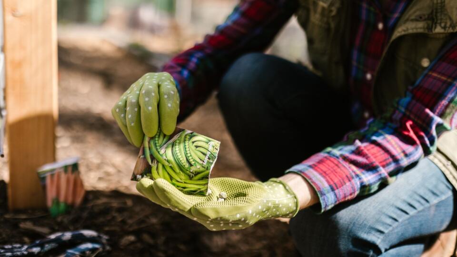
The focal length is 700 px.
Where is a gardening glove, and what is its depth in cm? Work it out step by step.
Location: (232, 204)
Opposite edges: (136, 189), (298, 204)
Apparent size = sqrt((298 - 136)^2 + (204 - 189)^2) = 163 px
True size ≈ 21.1 cm
Distance from the camera = focal length * true size / apparent size = 700 * 21.1 / 163 = 90.6 cm
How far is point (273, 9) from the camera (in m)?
1.329
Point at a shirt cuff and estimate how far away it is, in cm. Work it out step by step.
Location: (327, 180)
Opposite edges: (303, 161), (351, 198)
Apparent size = sqrt((351 - 303)^2 + (198 - 161)^2) = 61 px
True size ≈ 8.6 cm
Distance from the camera = focal length * true size / apparent size = 700 * 8.6 / 61 = 98.7 cm
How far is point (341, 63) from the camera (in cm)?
127.3
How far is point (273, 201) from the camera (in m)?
0.937
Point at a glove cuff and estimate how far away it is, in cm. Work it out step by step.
Location: (293, 195)
Opposite edges: (279, 179), (294, 216)
Apparent size = sqrt((294 - 279)^2 + (216 - 179)^2) = 40 px
True size ≈ 5.4 cm
Distance from the camera = focal length * true size / apparent size = 700 * 5.4 / 40 = 94.5 cm
